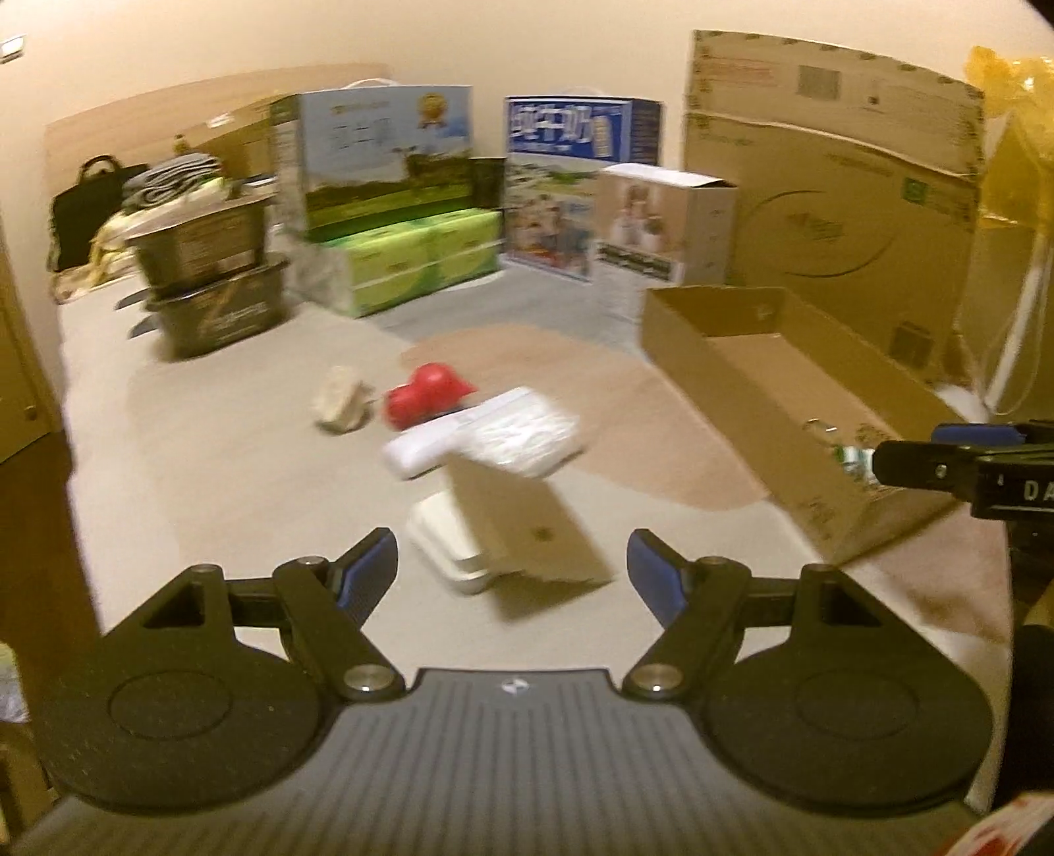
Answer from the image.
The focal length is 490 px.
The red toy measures 37mm across.
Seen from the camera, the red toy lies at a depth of 385mm.
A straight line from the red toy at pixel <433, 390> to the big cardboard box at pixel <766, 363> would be 362mm long.
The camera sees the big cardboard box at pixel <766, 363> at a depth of 493mm.
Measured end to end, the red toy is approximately 67mm.
